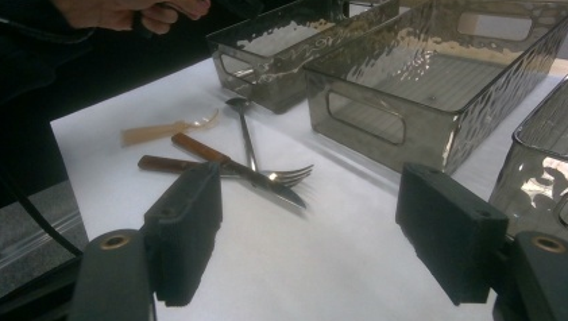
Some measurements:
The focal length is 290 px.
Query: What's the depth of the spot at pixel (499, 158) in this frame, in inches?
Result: That's 10.3 in.
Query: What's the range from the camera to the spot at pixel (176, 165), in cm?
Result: Its depth is about 31.3 cm.
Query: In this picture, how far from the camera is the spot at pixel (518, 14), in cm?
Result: Close to 34.3 cm.
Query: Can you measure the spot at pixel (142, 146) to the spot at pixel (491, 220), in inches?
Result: I'd say 14.9 in.
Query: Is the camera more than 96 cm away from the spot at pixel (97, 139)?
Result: no
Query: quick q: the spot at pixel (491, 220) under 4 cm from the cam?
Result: no
